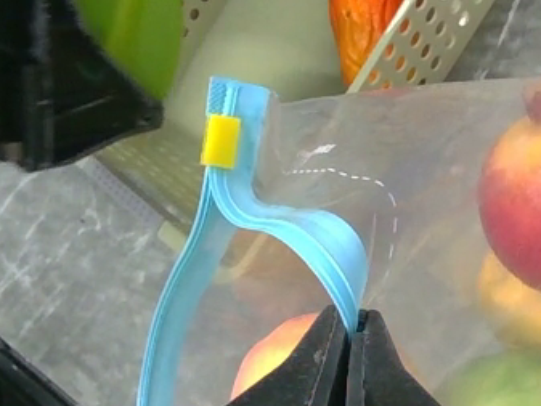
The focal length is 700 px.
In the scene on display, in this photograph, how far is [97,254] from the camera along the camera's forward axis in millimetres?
546

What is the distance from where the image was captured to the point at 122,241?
0.534m

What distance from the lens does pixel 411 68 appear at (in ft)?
1.213

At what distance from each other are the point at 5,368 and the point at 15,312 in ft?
0.145

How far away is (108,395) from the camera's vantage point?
1.662 feet

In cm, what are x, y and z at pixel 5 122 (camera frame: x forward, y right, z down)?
(31.5, -11.0, -3.3)

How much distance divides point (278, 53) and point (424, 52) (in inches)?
5.33

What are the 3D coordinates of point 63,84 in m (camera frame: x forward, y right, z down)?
(0.326, -0.089, -0.052)

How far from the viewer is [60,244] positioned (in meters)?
0.573

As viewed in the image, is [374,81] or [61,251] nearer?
[374,81]

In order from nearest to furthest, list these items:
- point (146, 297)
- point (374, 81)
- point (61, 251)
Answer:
point (374, 81), point (146, 297), point (61, 251)

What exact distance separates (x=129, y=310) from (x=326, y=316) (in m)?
0.400

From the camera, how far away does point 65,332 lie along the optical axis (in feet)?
1.793

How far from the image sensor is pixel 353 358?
10.9 centimetres

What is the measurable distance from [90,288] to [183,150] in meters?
0.127

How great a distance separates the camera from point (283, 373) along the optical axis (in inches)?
4.02

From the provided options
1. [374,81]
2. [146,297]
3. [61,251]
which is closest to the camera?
[374,81]

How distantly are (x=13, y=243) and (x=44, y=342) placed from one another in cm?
9.6

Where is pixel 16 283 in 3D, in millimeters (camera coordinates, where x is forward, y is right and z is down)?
(593, -200, 65)

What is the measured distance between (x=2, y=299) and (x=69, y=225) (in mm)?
90

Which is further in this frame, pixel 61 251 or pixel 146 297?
pixel 61 251

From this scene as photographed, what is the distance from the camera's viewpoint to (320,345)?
0.377ft
